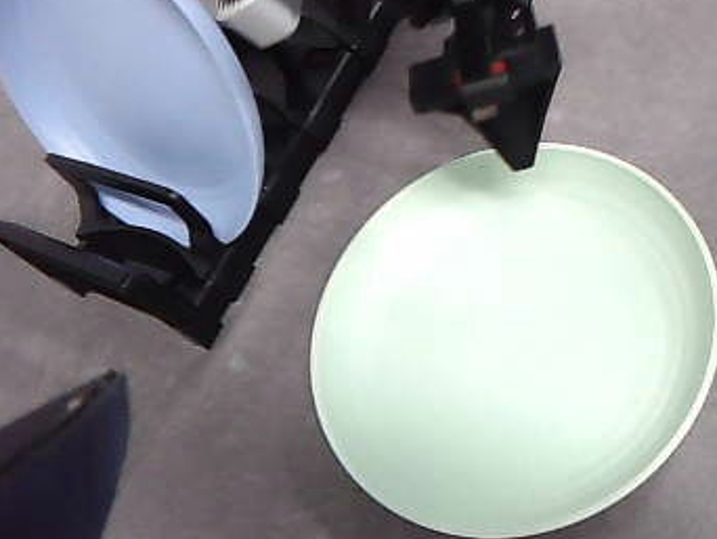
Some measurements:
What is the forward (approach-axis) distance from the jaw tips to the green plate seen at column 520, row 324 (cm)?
About 30.6 centimeters along the axis.
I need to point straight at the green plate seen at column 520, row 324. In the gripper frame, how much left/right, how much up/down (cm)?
The gripper should go 3.5 centimeters right and 14.8 centimeters down.
